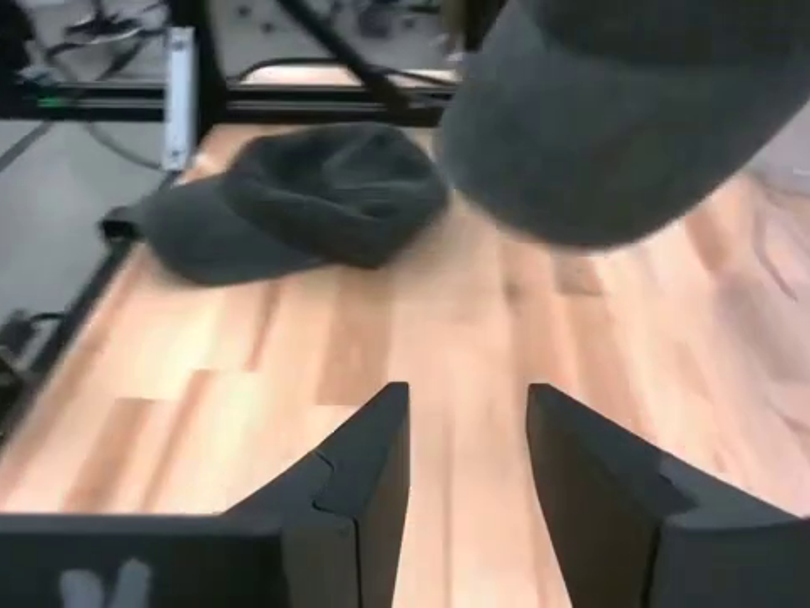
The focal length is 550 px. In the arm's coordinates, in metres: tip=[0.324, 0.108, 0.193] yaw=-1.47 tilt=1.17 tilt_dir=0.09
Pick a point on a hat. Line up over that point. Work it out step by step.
Hat: at (360, 210)
Where the gripper would land: below the image
Gap right in the image ~ -0.054 m
Gap up in the image ~ 0.310 m
Image right, in the arm's axes = (cos(yaw), sin(yaw)) = (cos(-1.47), sin(-1.47)) = (0.101, -0.995)
Image up, in the arm's axes = (-sin(yaw), cos(yaw)) = (0.995, 0.101)
Move = gap right * image right + gap up * image up = -0.054 * (0.101, -0.995) + 0.310 * (0.995, 0.101) = (0.303, 0.085) m
Target = tip + move = (0.324, 0.108) + (0.303, 0.085) = (0.627, 0.193) m
Length of the move = sqrt(0.303**2 + 0.085**2) = 0.315 m
Lined up already (within 0.02 m)? 0.315 >= 0.02, so no
